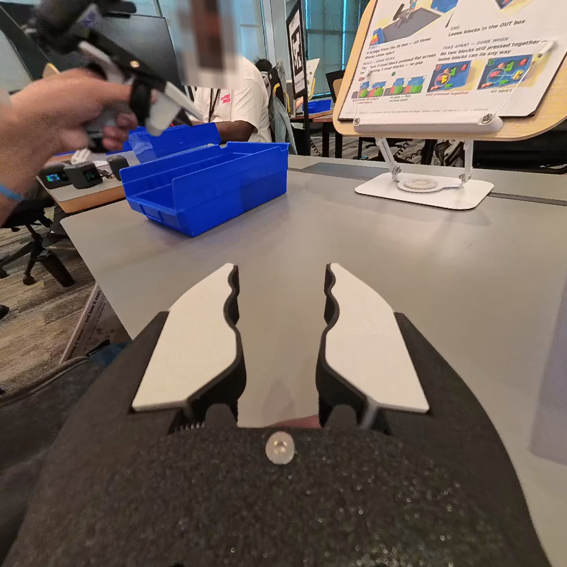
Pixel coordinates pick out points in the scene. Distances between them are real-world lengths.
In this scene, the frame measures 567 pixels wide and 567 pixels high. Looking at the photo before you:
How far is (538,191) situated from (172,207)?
72.8 centimetres

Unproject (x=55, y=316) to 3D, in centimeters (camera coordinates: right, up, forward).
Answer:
(-139.0, -20.2, 144.7)

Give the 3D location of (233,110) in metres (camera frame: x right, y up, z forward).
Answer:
(-0.247, 0.854, 1.176)

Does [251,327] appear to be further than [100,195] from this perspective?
No

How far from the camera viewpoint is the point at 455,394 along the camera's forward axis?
64mm

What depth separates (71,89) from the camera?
27.7cm

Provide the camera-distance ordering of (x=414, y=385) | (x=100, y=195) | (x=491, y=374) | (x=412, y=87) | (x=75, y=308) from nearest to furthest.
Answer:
(x=414, y=385) < (x=491, y=374) < (x=412, y=87) < (x=100, y=195) < (x=75, y=308)

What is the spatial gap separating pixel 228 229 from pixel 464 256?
365mm

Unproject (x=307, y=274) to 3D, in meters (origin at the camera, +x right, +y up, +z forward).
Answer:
(0.031, 0.012, 0.306)

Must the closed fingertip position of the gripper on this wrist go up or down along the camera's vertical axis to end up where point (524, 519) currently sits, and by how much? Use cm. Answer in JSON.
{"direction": "down", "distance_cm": 5.3}

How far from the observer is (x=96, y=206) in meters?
0.666

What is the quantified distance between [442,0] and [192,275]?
1.757 ft

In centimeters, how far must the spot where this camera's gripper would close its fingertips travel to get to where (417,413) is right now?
10.0

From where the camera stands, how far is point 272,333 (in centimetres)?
23.4

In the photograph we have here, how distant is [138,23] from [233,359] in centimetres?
464.6

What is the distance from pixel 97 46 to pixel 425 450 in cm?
46.0

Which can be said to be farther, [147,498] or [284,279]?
[284,279]

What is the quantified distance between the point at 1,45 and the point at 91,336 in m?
4.794

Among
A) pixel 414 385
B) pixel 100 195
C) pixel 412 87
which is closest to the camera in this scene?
pixel 414 385

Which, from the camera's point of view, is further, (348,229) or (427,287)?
(348,229)

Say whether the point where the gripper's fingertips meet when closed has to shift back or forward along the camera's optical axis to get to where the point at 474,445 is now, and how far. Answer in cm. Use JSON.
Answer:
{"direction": "back", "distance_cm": 9.0}

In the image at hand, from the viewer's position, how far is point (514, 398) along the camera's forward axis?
0.165 metres

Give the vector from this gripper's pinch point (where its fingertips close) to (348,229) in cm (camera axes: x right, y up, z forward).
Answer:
(10.6, 7.8, 24.5)

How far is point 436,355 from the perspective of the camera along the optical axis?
0.243ft

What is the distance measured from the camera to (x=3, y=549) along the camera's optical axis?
0.570ft

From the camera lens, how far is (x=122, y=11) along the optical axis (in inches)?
106.58

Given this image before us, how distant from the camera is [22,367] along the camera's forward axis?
3.802ft
